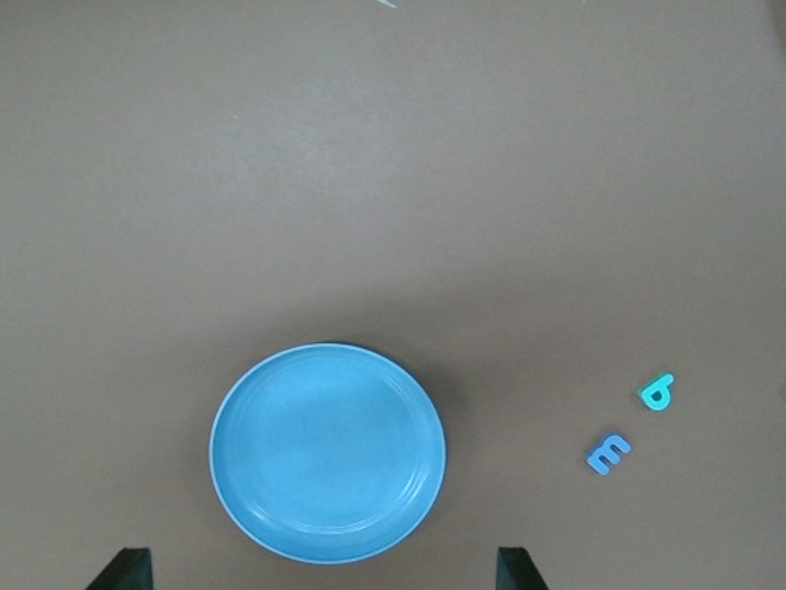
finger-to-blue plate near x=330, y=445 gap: 347 mm.
